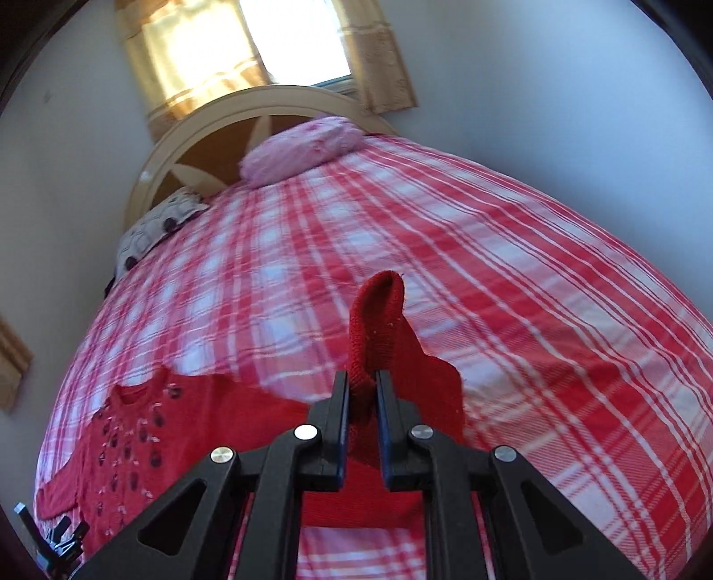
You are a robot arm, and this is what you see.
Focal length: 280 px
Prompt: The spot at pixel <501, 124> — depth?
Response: Close to 47.2 in.

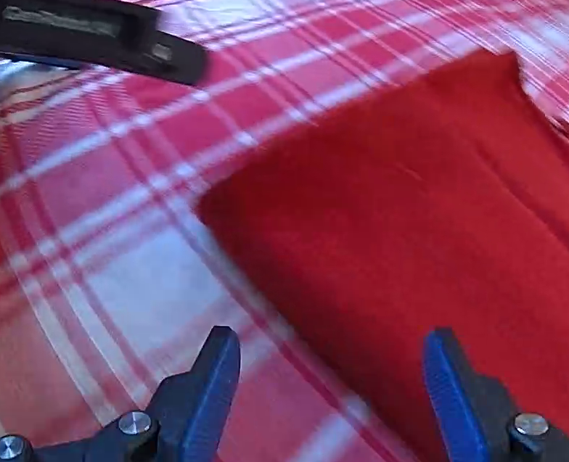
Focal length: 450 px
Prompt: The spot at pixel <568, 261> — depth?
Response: Close to 7.5 in.

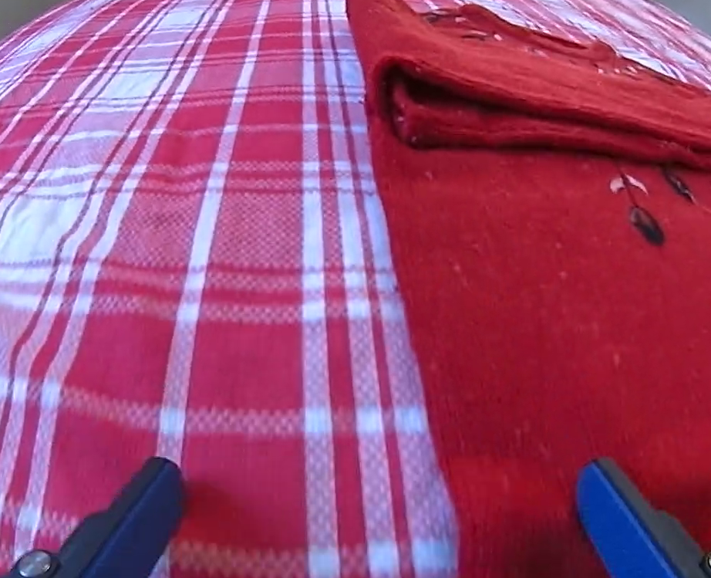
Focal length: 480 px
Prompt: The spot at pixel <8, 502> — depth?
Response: Close to 3.8 in.

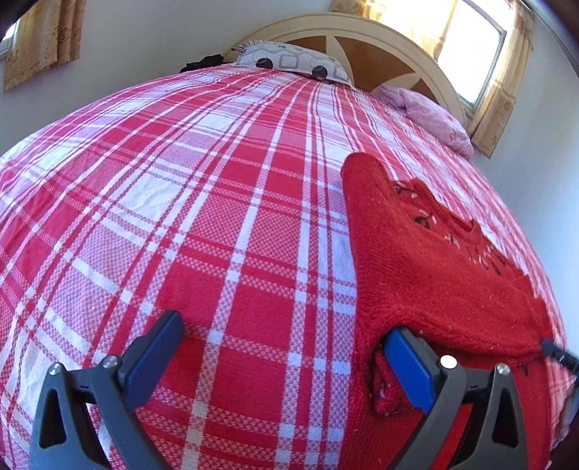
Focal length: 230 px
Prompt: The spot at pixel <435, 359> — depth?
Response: Close to 2.7 in.

